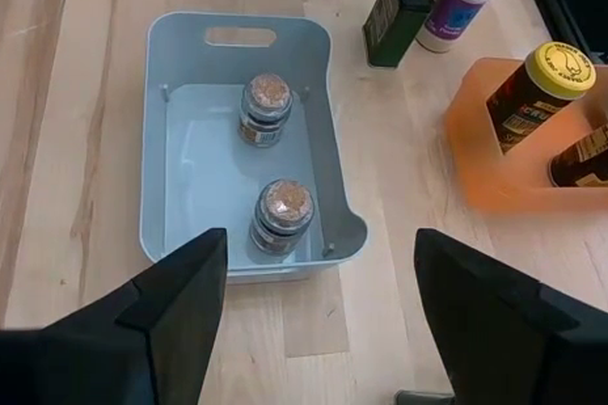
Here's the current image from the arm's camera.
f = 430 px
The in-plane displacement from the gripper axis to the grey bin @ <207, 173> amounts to 71 mm to the left and 69 mm down.
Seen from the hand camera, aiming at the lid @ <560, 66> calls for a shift up.
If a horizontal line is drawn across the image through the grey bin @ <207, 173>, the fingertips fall below it.
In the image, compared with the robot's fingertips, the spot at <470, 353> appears lower.
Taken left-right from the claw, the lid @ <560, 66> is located 197 mm to the right.
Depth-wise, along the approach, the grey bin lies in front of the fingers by 229 mm.
